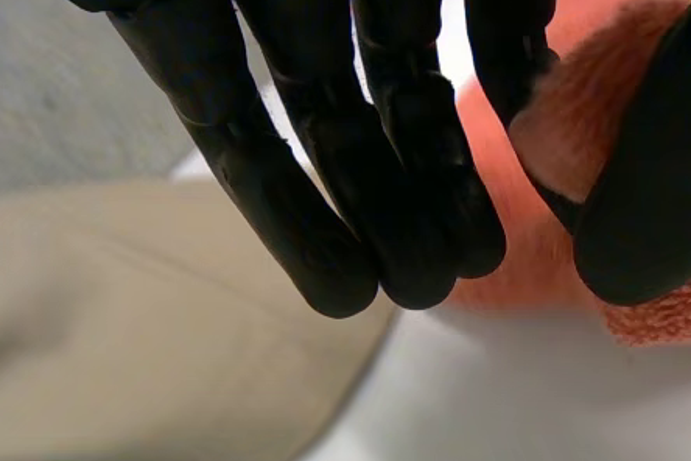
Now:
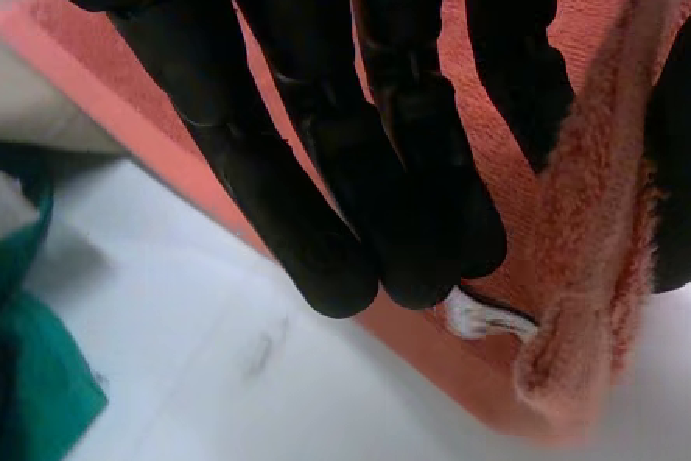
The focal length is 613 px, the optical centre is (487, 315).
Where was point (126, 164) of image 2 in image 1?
out of view
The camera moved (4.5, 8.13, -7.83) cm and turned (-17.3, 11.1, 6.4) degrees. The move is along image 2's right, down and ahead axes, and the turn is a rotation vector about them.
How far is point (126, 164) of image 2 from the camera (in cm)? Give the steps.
In image 1: out of view, so can't triangulate
Depth by eye: about 26.6 cm
